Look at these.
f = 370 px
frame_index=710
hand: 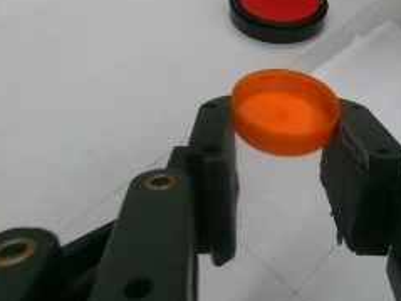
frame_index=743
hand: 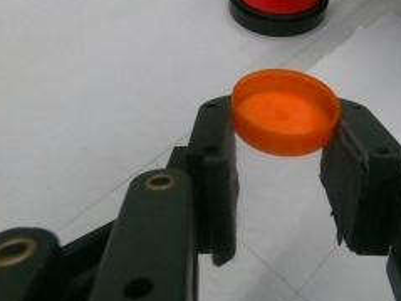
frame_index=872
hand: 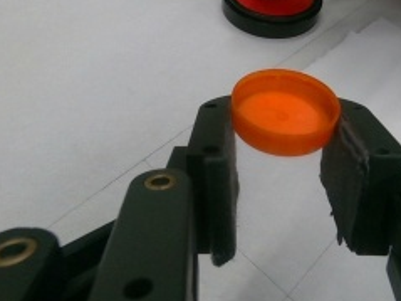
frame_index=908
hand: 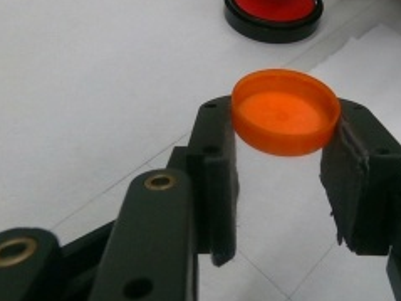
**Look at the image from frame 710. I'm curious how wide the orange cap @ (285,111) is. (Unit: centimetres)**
My estimate is 3.2 centimeters.

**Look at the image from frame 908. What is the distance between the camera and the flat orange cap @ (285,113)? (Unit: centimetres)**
I'd say 11.1 centimeters.

